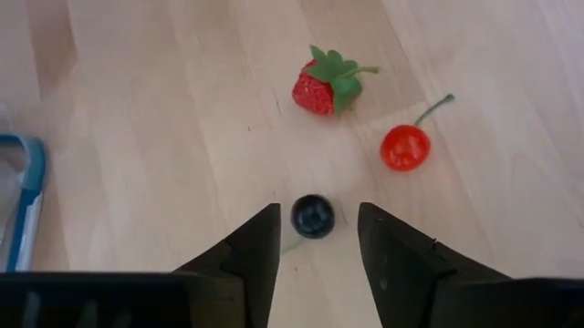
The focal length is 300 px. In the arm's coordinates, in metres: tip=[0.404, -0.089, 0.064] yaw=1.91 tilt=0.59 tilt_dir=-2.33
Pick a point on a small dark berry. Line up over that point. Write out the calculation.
Small dark berry: at (313, 216)
Spot straight below the gripper: (344, 218)
Offset right in the image ≈ -0.013 m
Offset up in the image ≈ 0.001 m
Image right, in the arm's axes = (cos(yaw), sin(yaw)) = (cos(1.91), sin(1.91)) = (-0.333, 0.943)
Image up, in the arm's axes = (-sin(yaw), cos(yaw)) = (-0.943, -0.333)
Move = offset right × image right + offset up × image up = -0.013 × (-0.333, 0.943) + 0.001 × (-0.943, -0.333) = (0.003, -0.013) m
Goal = tip + move = (0.404, -0.089) + (0.003, -0.013) = (0.407, -0.102) m
Length of the move = √(0.003² + (-0.013)²) = 0.013 m
Lined up already (within 0.02 m)? 0.013 < 0.02, so yes
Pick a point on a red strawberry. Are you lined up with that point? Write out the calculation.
Red strawberry: at (323, 86)
Spot straight below the gripper: (344, 218)
Offset right in the image ≈ -0.004 m
Offset up in the image ≈ 0.068 m
Image right, in the arm's axes = (cos(yaw), sin(yaw)) = (cos(1.91), sin(1.91)) = (-0.333, 0.943)
Image up, in the arm's axes = (-sin(yaw), cos(yaw)) = (-0.943, -0.333)
Move = offset right × image right + offset up × image up = -0.004 × (-0.333, 0.943) + 0.068 × (-0.943, -0.333) = (-0.063, -0.026) m
Goal = tip + move = (0.404, -0.089) + (-0.063, -0.026) = (0.341, -0.115) m
Length of the move = √((-0.063)² + (-0.026)²) = 0.068 m
Lined up (within 0.02 m)? 0.068 ≥ 0.02, so no
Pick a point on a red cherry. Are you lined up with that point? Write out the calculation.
Red cherry: at (405, 148)
Spot straight below the gripper: (344, 218)
Offset right in the image ≈ 0.034 m
Offset up in the image ≈ 0.034 m
Image right, in the arm's axes = (cos(yaw), sin(yaw)) = (cos(1.91), sin(1.91)) = (-0.333, 0.943)
Image up, in the arm's axes = (-sin(yaw), cos(yaw)) = (-0.943, -0.333)
Move = offset right × image right + offset up × image up = 0.034 × (-0.333, 0.943) + 0.034 × (-0.943, -0.333) = (-0.043, 0.021) m
Goal = tip + move = (0.404, -0.089) + (-0.043, 0.021) = (0.361, -0.068) m
Length of the move = √((-0.043)² + 0.021²) = 0.048 m
Lined up (within 0.02 m)? 0.048 ≥ 0.02, so no
